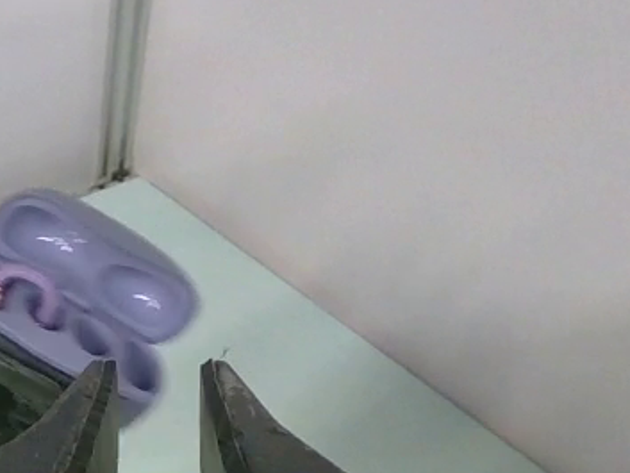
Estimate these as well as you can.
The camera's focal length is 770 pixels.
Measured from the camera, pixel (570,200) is 0.63 m away.
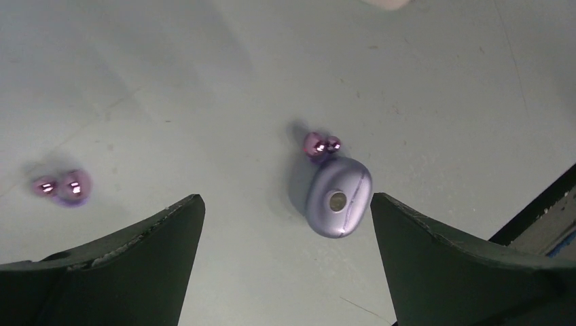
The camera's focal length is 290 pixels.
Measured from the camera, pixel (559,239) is 0.34 m away.
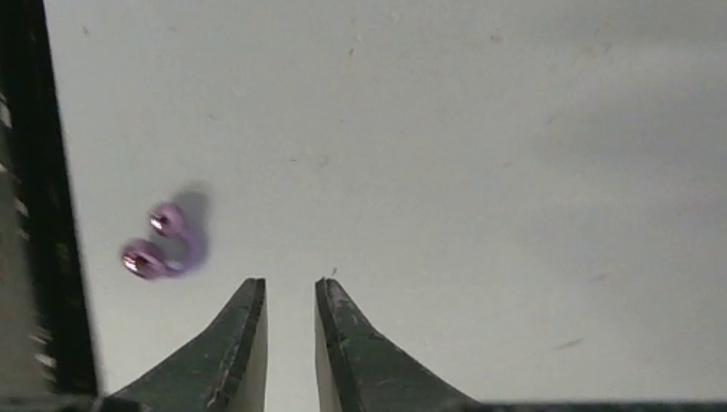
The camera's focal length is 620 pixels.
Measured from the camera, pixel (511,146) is 0.21 m away.
